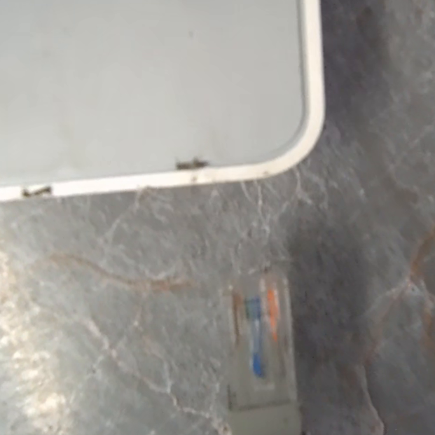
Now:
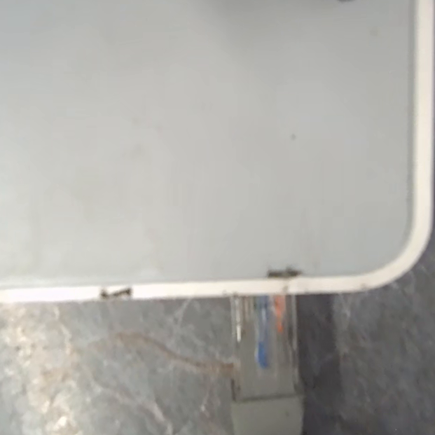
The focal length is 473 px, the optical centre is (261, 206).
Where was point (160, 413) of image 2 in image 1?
[96, 329]
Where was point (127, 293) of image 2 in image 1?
[47, 191]
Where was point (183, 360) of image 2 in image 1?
[115, 278]
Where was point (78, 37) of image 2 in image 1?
out of view
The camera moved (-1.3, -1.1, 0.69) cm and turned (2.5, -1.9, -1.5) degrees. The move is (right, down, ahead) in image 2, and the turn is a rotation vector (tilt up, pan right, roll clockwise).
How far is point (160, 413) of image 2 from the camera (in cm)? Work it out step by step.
Same point in image 1: (96, 329)
Lens distortion: small, but non-square pixels can throw off triangulation
Depth by eye: about 9.9 cm
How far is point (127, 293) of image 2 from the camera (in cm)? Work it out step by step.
Same point in image 1: (47, 191)
Lens distortion: small, but non-square pixels can throw off triangulation
Depth by eye: about 7.3 cm
